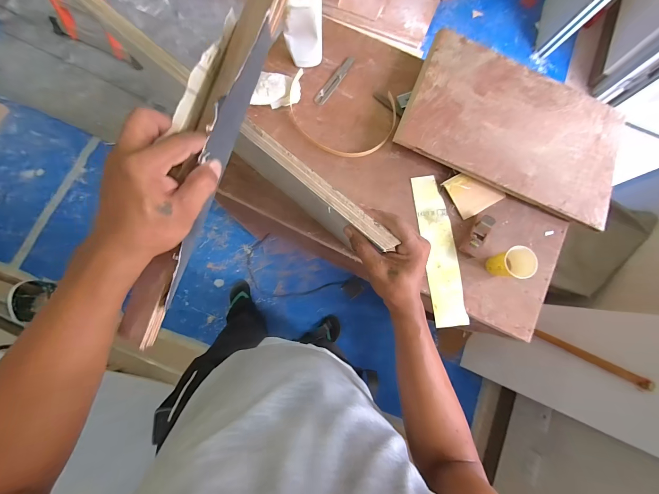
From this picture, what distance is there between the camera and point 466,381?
4.499 ft

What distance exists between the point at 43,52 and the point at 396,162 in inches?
81.09

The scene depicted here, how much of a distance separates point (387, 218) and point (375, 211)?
0.018 metres

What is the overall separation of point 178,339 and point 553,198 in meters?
1.616

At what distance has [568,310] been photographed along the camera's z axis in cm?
99.3

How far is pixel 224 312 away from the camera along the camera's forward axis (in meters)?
1.403

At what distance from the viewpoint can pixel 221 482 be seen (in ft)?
0.649

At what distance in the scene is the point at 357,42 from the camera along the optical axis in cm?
81.2

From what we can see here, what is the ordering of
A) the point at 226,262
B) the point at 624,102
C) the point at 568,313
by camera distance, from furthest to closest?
the point at 624,102, the point at 226,262, the point at 568,313

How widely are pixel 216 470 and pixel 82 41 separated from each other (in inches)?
98.18

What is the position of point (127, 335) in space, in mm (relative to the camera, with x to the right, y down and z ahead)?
(-925, 408, 1270)

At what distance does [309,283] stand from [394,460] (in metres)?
1.190

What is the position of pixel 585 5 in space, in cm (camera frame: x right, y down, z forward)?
(135.1, -127.9, 146.5)

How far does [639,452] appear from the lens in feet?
2.363

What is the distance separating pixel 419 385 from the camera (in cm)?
36.3

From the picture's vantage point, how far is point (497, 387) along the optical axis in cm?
127.1

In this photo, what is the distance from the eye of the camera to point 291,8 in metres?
0.625

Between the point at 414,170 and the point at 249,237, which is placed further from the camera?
the point at 249,237

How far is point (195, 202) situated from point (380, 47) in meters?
0.823

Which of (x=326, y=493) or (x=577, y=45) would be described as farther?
(x=577, y=45)

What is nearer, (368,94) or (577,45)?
(368,94)

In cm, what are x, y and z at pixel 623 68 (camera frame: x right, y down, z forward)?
(170.5, -104.0, 160.8)

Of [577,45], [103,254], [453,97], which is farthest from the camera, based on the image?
[577,45]
